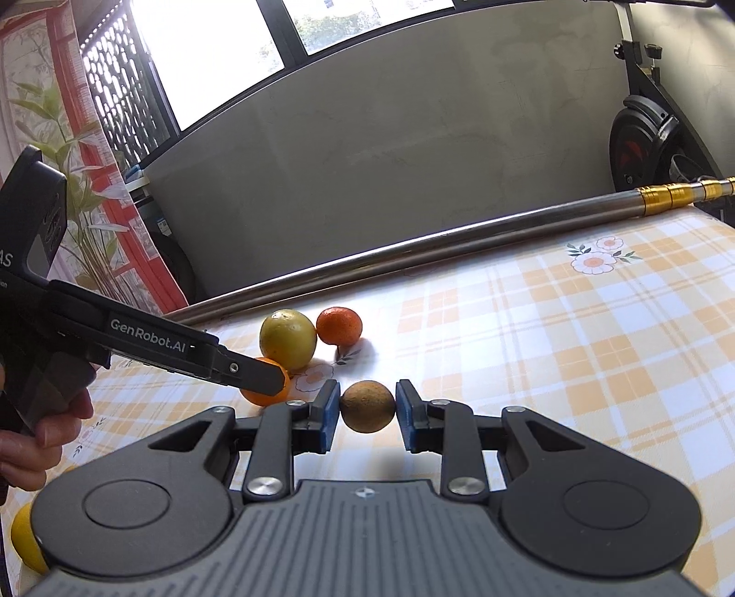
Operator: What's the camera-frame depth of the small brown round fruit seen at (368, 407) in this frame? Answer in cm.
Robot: 13.2 cm
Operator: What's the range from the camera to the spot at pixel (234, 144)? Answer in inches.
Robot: 51.1 in
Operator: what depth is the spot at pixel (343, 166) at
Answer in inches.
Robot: 50.1 in
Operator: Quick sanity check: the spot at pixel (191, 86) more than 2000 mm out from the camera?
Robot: No
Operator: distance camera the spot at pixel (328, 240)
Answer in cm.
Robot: 145.6 cm
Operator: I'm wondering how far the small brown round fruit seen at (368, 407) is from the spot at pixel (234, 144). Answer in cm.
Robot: 148.7 cm
